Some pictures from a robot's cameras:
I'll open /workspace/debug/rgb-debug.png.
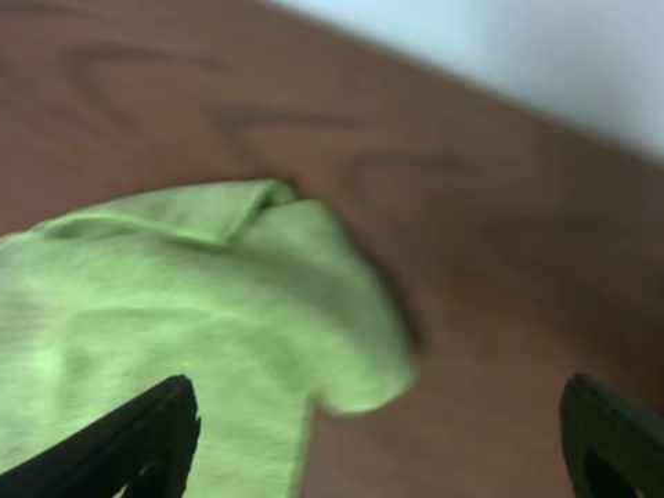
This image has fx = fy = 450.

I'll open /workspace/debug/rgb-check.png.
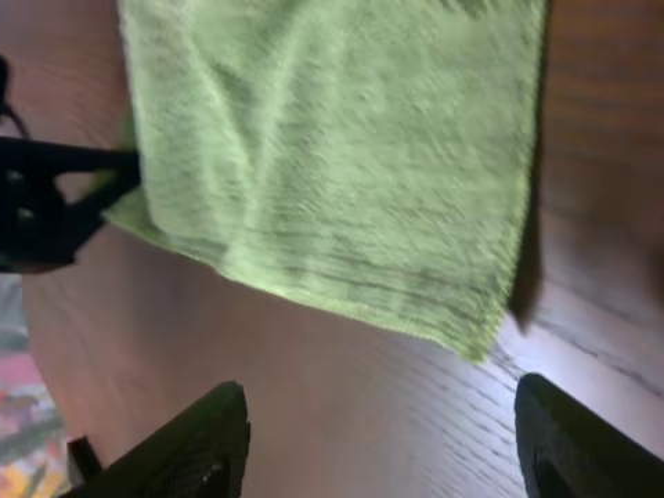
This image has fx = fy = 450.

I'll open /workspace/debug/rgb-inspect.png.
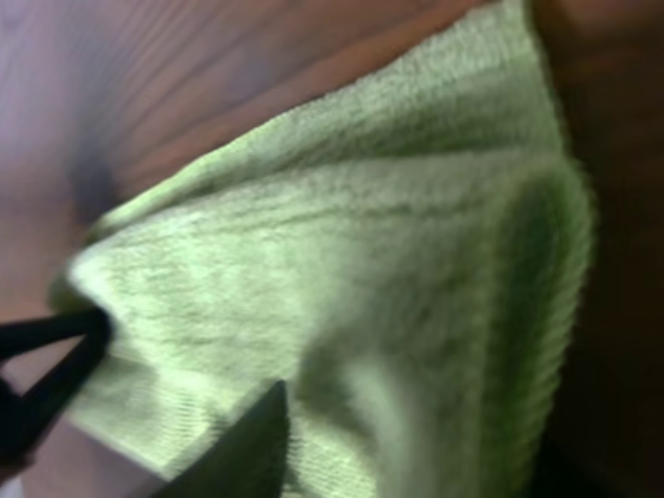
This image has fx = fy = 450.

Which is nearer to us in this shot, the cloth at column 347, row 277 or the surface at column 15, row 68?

The cloth at column 347, row 277 is nearer.

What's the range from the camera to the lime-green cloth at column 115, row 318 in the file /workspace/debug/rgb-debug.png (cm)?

Around 28.2 centimeters.

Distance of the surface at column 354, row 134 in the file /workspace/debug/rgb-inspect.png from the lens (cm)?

The surface at column 354, row 134 in the file /workspace/debug/rgb-inspect.png sits about 10.2 centimeters away.

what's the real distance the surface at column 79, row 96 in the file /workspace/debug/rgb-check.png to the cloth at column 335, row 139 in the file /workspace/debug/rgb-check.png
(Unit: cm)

Around 35.6 centimeters, point to point.

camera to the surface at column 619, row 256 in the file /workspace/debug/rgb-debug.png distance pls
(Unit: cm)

29.5 centimeters.

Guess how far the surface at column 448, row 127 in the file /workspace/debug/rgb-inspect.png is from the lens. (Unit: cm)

The depth is 8.4 centimeters.

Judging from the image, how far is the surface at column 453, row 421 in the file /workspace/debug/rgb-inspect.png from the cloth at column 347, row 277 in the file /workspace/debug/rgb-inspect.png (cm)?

approx 3.6 centimeters

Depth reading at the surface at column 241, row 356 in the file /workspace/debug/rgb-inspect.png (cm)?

I'd estimate 14.0 centimeters.

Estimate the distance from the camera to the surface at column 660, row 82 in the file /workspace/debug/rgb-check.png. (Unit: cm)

9.4 centimeters, roughly.

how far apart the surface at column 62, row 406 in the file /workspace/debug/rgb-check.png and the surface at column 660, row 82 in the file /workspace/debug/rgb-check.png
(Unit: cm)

roughly 81.7 centimeters

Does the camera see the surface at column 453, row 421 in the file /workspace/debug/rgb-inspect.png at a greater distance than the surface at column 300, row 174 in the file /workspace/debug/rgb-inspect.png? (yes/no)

No.

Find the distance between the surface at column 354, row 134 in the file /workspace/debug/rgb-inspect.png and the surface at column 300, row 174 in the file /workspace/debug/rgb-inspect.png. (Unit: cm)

I get 1.7 centimeters.

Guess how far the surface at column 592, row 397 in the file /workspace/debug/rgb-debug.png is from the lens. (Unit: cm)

That's 7.7 centimeters.

